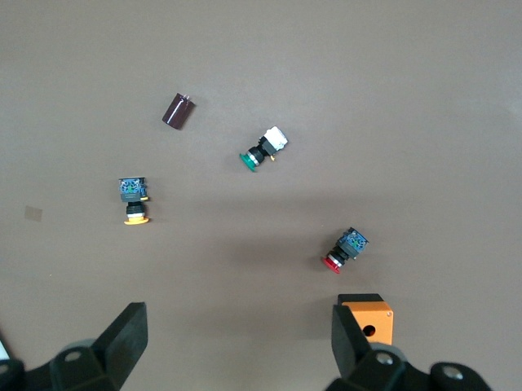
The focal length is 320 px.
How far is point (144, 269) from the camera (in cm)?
57.0
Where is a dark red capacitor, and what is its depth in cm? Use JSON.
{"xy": [176, 114], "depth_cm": 50.2}
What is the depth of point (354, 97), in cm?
52.1
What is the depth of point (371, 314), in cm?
51.1
